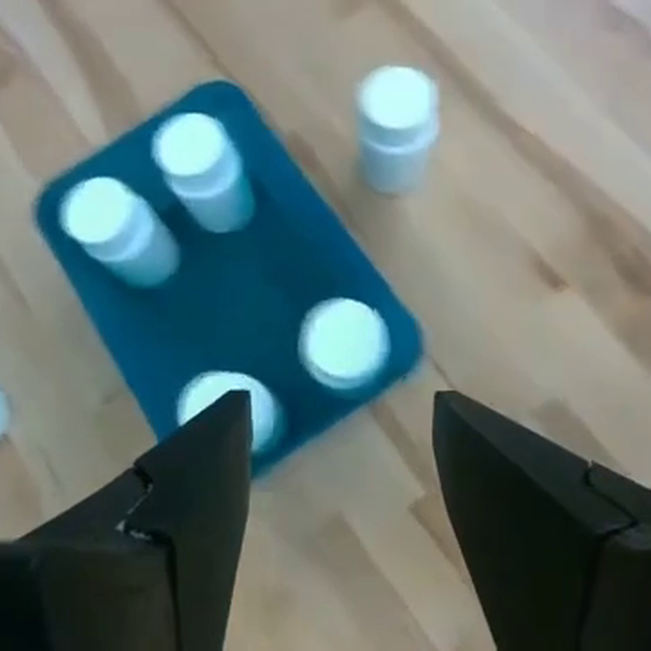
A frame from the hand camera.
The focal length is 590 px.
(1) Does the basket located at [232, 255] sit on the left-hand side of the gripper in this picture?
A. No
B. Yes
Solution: B
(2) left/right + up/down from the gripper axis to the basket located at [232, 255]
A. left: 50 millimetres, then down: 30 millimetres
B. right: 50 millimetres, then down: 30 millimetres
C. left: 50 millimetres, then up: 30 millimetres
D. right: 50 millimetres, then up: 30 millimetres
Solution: A
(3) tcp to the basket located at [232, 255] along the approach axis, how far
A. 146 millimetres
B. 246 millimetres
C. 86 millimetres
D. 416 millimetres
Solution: B
